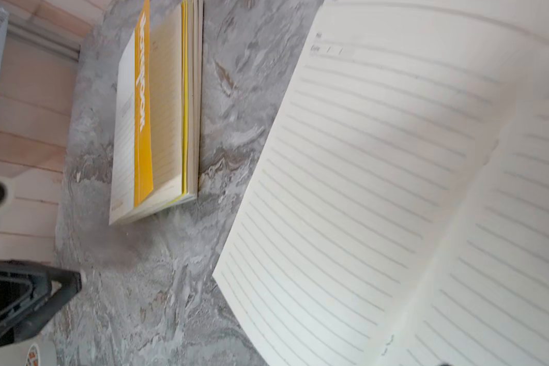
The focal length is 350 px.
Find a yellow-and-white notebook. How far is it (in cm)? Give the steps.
Location: (159, 110)
Edge pixels: (152, 213), (163, 16)
Apparent size = sqrt((163 - 152)^2 + (213 - 16)^2) = 197 px
Physical size ≈ 21.5 cm
Distance = focal length * physical size / apparent size = 350 * 21.5 / 197 = 38.2 cm
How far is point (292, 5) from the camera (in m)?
0.282
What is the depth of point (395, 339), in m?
0.182
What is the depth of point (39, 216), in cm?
71.5
